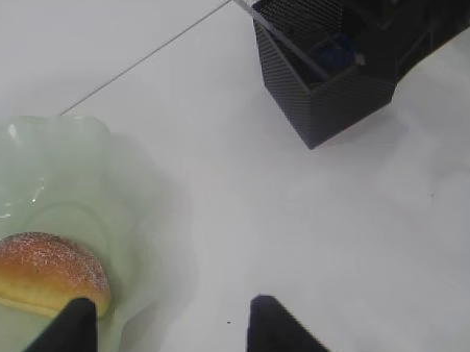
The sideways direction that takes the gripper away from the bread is right.
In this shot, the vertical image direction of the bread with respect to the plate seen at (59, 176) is down.
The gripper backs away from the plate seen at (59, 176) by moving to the right.
